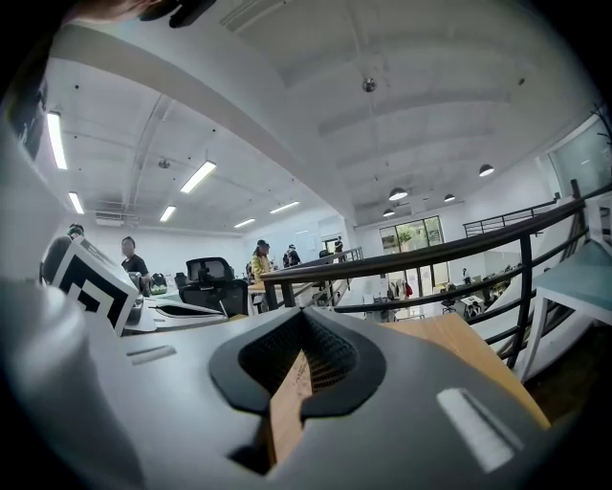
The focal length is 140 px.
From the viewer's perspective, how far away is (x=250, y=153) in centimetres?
319.9

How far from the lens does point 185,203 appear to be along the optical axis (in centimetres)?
442.0

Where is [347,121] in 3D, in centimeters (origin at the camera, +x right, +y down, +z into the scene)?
(95.7, -266.8, 259.7)

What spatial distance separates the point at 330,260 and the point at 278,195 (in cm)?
435.0

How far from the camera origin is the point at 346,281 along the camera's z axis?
3192 mm

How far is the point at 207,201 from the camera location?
477.3 centimetres

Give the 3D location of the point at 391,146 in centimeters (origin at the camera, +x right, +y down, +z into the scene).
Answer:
(255.0, -276.5, 341.9)

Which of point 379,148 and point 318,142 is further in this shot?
point 379,148

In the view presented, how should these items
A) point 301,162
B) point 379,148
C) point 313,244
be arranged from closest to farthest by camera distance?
point 301,162, point 379,148, point 313,244

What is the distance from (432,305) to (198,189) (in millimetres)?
10070

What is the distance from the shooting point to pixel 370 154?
3.75 metres

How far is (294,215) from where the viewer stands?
598.3 cm

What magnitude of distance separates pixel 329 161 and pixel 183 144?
3578mm

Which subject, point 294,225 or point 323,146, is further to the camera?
point 294,225

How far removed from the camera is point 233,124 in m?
0.92

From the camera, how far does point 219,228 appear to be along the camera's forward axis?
6.24m

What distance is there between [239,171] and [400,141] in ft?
15.41

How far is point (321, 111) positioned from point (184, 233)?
6.53 m

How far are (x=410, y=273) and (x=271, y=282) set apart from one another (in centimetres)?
849.6

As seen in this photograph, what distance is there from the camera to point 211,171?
3.40m

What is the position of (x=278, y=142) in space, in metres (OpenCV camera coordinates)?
(-0.249, -0.965, 1.237)

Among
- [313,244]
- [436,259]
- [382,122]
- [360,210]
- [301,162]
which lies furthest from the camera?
[360,210]
